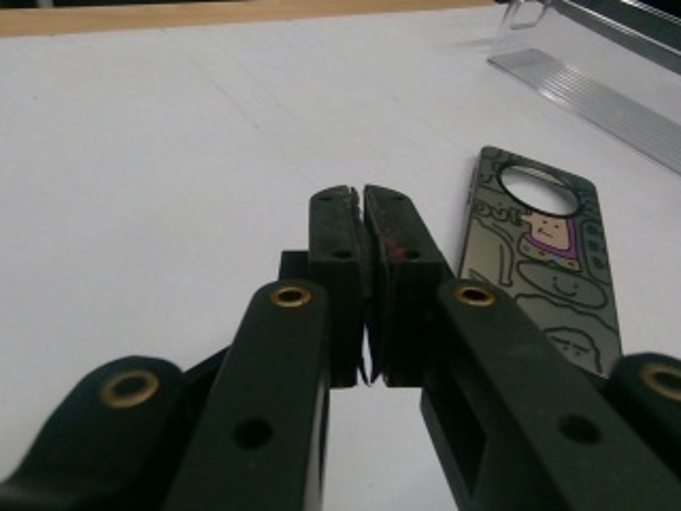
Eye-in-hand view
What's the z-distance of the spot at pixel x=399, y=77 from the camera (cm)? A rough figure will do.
38 centimetres
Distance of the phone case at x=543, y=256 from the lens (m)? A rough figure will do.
0.24 metres
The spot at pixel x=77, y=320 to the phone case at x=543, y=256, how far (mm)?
214 millimetres
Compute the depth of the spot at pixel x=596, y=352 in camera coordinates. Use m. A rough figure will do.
0.20 metres
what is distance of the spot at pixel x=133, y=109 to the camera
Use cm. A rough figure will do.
27 centimetres
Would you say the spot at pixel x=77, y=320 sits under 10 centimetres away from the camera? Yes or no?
no
